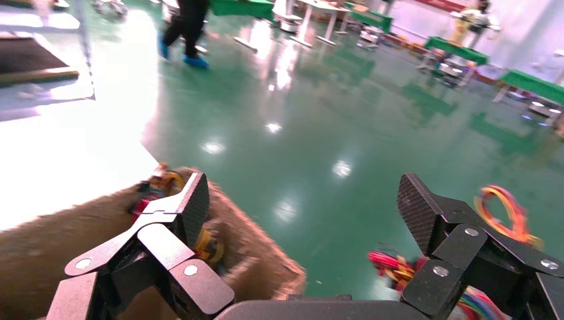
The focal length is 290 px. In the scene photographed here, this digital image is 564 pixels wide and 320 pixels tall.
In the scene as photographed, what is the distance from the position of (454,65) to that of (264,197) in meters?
5.042

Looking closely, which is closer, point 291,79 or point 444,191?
point 444,191

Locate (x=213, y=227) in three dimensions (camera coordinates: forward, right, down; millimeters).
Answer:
(417, -101, 92)

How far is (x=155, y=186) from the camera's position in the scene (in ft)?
1.327

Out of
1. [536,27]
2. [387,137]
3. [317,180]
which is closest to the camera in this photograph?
[317,180]

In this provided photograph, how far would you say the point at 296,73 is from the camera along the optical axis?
336.7 centimetres

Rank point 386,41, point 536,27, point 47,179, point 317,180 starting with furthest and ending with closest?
point 386,41
point 536,27
point 317,180
point 47,179

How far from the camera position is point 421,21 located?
529.1 centimetres

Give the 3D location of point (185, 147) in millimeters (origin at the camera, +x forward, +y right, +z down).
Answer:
(1888, -638, -102)

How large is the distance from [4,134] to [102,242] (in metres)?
0.721

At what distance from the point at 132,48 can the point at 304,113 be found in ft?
6.155

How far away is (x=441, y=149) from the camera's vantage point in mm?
2813

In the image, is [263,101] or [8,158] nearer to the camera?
[8,158]

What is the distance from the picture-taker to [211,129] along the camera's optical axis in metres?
2.107

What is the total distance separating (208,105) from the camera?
2.376 meters

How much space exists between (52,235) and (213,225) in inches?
7.53

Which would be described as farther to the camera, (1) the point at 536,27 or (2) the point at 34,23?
(1) the point at 536,27

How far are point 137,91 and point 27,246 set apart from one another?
221.8cm

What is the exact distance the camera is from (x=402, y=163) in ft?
7.672

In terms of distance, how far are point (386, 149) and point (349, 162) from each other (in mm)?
508

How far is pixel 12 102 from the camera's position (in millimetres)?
1308

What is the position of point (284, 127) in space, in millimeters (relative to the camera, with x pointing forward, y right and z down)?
(2366, 4, -295)

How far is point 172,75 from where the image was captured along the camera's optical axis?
104.76 inches
